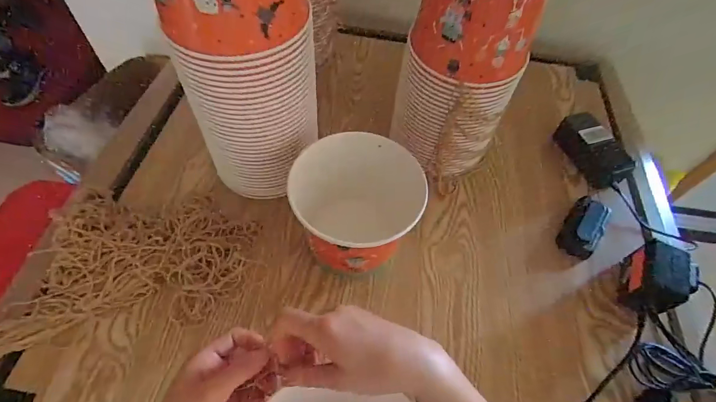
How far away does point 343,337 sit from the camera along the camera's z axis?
0.942 feet

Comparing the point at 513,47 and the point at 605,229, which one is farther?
the point at 605,229

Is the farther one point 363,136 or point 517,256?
point 517,256

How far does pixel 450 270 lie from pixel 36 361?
0.525 meters

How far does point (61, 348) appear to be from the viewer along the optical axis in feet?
1.456

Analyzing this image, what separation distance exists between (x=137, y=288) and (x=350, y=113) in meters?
0.442

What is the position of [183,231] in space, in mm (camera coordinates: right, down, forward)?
(-237, 42, 510)

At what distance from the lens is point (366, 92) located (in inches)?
28.45

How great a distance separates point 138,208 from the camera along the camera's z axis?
21.49 inches

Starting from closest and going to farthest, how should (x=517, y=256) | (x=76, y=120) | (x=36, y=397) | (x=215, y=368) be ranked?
1. (x=215, y=368)
2. (x=36, y=397)
3. (x=517, y=256)
4. (x=76, y=120)

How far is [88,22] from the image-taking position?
47.38 inches

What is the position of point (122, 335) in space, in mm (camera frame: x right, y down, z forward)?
(-286, 163, 455)

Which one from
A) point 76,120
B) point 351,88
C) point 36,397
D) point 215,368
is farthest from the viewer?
point 76,120

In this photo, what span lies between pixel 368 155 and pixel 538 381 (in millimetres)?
353

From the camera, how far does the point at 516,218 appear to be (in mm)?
596

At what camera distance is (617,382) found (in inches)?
17.90

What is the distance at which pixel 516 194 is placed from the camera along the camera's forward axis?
628 millimetres

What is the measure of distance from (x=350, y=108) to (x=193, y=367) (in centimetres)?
51.2

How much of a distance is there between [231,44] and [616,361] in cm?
58.7

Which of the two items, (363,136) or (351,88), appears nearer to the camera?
(363,136)

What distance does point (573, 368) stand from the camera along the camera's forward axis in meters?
0.473

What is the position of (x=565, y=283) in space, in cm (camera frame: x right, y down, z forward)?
(30.1, 12.0, 54.5)

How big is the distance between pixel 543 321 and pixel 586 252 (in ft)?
0.449
